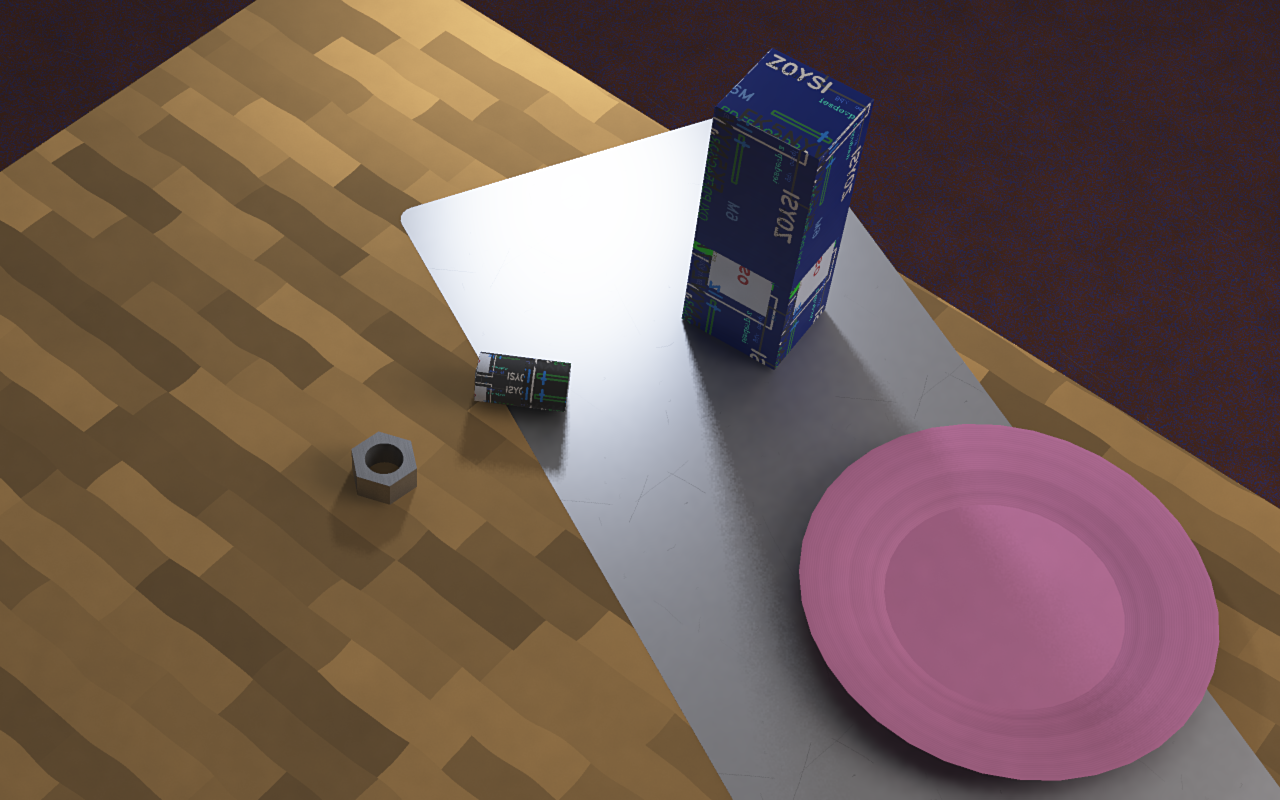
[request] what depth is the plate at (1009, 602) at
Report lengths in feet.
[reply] 4.5 ft.
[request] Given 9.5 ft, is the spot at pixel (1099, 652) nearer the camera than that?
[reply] Yes.
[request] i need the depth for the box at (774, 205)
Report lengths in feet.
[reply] 4.4 ft.
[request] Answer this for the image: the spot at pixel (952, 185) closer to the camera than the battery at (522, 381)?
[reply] No.
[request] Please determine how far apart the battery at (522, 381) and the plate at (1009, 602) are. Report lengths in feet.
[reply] 1.1 ft.
